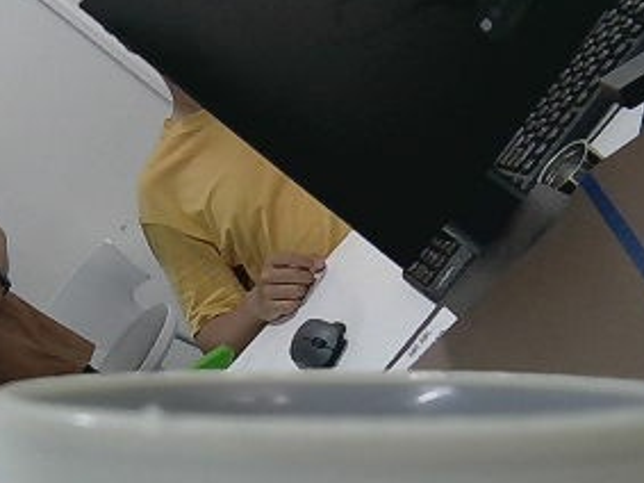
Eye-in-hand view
* **range to the point at (563, 80):** 45 in.
* **range to the point at (538, 131):** 44 in.
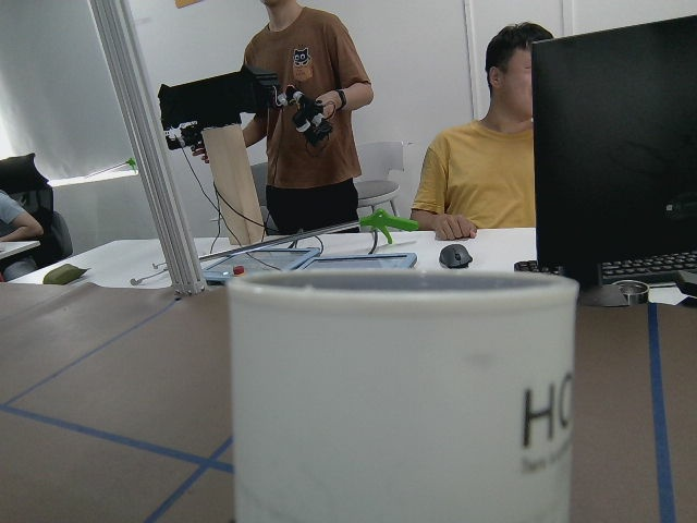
* **range to the point at (266, 455):** 5 in.
* **range to the point at (215, 260):** 59 in.
